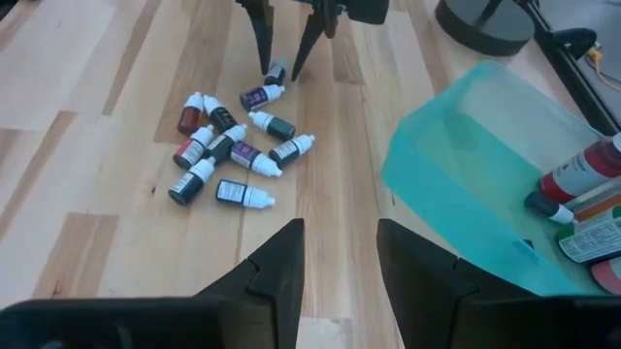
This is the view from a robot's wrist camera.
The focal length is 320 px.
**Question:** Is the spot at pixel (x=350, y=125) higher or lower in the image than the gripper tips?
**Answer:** Higher.

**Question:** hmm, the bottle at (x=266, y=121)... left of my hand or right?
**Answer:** Left.

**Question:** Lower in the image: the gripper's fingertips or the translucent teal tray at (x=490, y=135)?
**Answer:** The gripper's fingertips.

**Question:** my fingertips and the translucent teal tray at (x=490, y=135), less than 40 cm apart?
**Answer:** Yes.

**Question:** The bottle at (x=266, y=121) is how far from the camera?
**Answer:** 30.4 cm.

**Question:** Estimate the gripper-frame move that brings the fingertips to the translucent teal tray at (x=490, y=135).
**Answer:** Right by 20.4 cm / down by 3.0 cm / forward by 27.4 cm.

